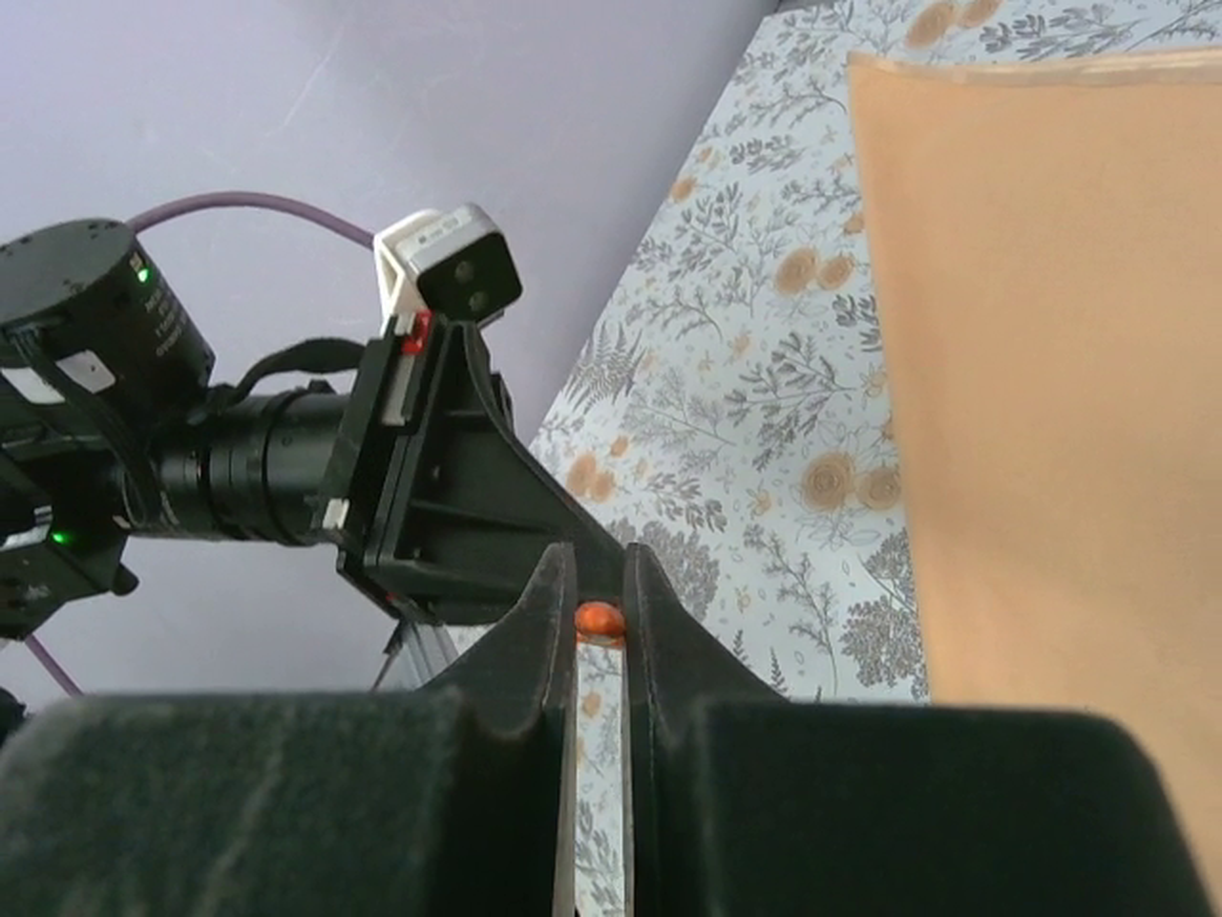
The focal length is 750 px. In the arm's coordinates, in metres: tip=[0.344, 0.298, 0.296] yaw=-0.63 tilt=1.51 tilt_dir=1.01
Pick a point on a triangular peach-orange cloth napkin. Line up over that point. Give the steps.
Triangular peach-orange cloth napkin: at (1045, 195)
Spot straight below the gripper: (1132, 774)
Offset right in the image ≈ 0.066 m (measured parallel to the ground, though from here the point appears left of the landing spot)
Offset up in the image ≈ 0.298 m
Image right, in the arm's axes = (cos(yaw), sin(yaw)) = (cos(-0.63), sin(-0.63)) = (0.808, -0.589)
Image up, in the arm's axes = (-sin(yaw), cos(yaw)) = (0.589, 0.808)
Move = offset right × image right + offset up × image up = 0.066 × (0.808, -0.589) + 0.298 × (0.589, 0.808) = (0.229, 0.202) m
Goal = tip + move = (0.344, 0.298) + (0.229, 0.202) = (0.573, 0.500) m
Distance to move = √(0.229² + 0.202²) = 0.305 m
Lined up to begin with (within 0.02 m)? 0.305 ≥ 0.02, so no
